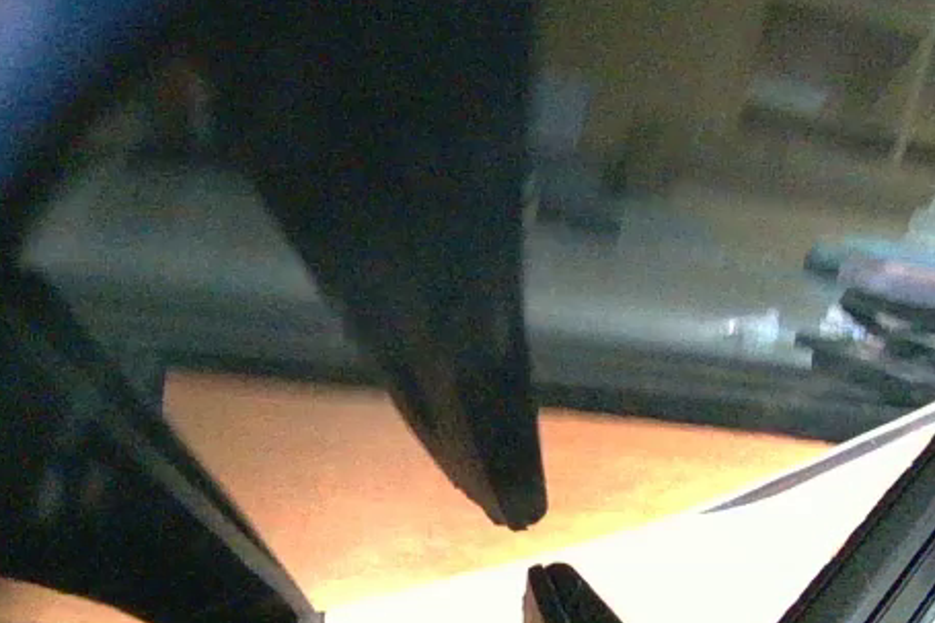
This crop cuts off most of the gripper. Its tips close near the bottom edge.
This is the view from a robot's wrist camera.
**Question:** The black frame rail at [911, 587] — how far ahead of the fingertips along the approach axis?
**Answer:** It's 12.5 centimetres.

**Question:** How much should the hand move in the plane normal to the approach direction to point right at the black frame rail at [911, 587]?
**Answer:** Shift 15.7 centimetres right and 11.3 centimetres down.

